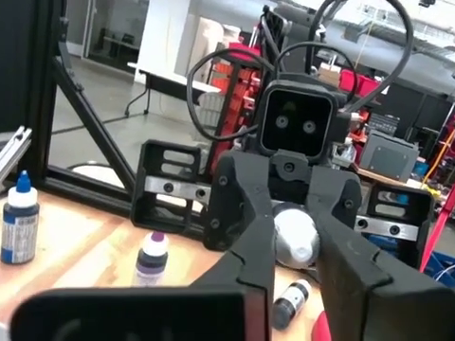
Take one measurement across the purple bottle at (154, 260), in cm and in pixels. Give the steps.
True size ≈ 3.3 cm
Opposite edges: (137, 257), (166, 262)
Size in pixels = √((166 − 137)² + (262 − 257)²) = 29 px
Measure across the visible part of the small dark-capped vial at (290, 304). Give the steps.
True size ≈ 3.3 cm
Opposite edges: (280, 296), (299, 311)
Size in pixels = √((299 − 280)² + (311 − 296)²) = 24 px
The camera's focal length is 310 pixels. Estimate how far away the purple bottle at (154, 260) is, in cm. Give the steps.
Depth = focal length × true size ÷ size in pixels = 310 × 3.3 ÷ 29 = 35.3 cm
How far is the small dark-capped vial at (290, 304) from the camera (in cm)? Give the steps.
Depth = focal length × true size ÷ size in pixels = 310 × 3.3 ÷ 24 = 42.6 cm
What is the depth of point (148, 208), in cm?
20.4
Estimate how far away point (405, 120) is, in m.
4.64
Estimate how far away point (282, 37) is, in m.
0.37
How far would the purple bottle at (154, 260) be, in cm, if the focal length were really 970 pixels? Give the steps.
Depth = focal length × true size ÷ size in pixels = 970 × 3.3 ÷ 29 = 110.4 cm
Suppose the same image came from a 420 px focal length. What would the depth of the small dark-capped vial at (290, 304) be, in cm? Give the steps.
Depth = focal length × true size ÷ size in pixels = 420 × 3.3 ÷ 24 = 57.8 cm
